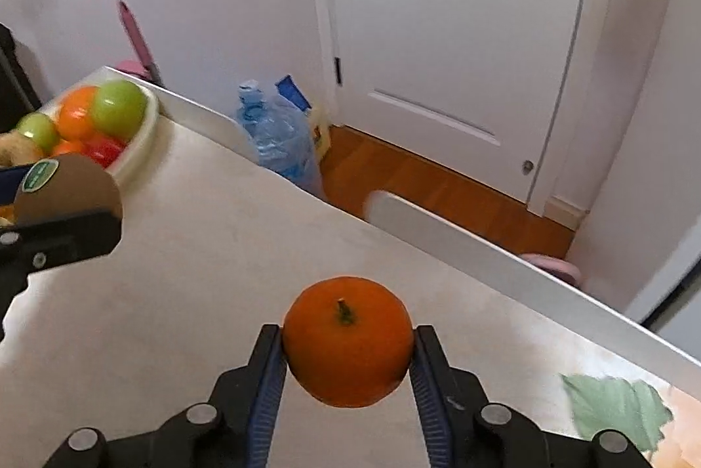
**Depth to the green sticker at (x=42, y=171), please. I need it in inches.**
5.1 in

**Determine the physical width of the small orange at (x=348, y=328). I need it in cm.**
3.6 cm

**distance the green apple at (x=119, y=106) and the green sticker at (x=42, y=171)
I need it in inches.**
7.2 in

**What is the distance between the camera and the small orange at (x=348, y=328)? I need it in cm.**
10.4 cm

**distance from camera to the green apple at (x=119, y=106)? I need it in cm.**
28.0 cm

